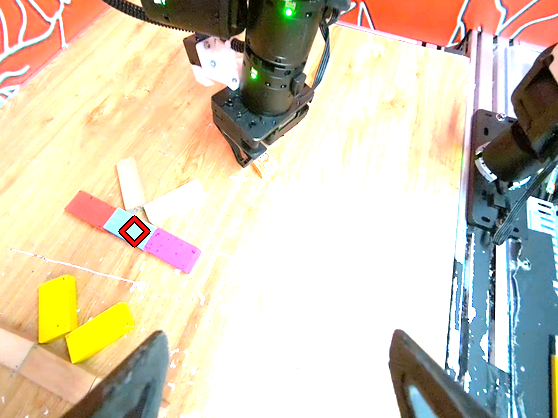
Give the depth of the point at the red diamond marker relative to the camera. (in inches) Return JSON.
{"answer_in": 11.8}
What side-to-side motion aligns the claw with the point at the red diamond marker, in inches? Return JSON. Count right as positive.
{"right_in": -6.9}
